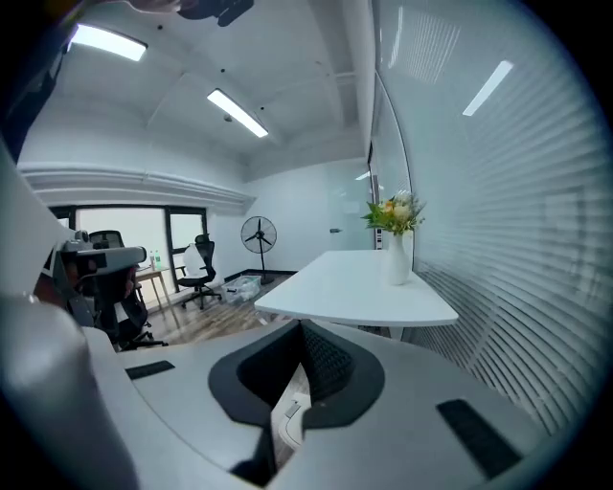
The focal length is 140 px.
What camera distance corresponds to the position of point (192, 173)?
2.095 metres

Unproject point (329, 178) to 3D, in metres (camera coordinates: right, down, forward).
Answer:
(0.464, -1.336, 2.697)

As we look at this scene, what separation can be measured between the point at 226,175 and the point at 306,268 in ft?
10.659

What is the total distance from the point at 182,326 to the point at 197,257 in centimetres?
108.0

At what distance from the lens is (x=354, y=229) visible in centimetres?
261.6

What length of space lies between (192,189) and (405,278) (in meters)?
3.027

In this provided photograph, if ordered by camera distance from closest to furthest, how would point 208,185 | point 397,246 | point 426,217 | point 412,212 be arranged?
point 412,212 < point 397,246 < point 426,217 < point 208,185

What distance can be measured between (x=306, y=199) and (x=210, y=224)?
2129 mm

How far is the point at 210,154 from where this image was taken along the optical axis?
93.91 inches

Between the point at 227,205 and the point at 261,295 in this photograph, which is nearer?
the point at 261,295

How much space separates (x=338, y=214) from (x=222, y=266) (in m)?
2.727

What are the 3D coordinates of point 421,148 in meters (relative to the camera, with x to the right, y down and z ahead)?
(0.587, -0.494, 0.536)

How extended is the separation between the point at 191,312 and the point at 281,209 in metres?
2.596

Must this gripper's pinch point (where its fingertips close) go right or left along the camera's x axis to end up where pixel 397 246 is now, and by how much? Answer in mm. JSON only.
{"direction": "right", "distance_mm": 325}

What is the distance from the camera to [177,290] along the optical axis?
205.5cm

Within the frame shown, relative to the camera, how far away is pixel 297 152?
9.675 feet

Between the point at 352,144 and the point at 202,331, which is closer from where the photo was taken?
the point at 202,331

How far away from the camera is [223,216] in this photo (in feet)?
9.879

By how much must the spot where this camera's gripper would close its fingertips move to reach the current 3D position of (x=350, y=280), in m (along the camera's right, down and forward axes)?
(0.179, 0.087, 0.443)

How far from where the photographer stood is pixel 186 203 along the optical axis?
2.181 m

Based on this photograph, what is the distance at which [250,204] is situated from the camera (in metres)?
3.434

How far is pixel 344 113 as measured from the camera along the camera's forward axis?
7.443ft

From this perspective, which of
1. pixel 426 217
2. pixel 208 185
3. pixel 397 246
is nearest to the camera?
pixel 397 246

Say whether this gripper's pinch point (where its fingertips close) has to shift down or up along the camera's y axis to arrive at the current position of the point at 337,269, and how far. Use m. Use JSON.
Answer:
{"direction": "down", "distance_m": 0.072}

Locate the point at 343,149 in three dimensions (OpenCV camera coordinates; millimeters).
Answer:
(769, -2009, 2651)

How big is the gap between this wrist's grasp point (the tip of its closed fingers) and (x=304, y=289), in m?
0.406

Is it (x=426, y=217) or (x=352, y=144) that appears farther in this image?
(x=352, y=144)
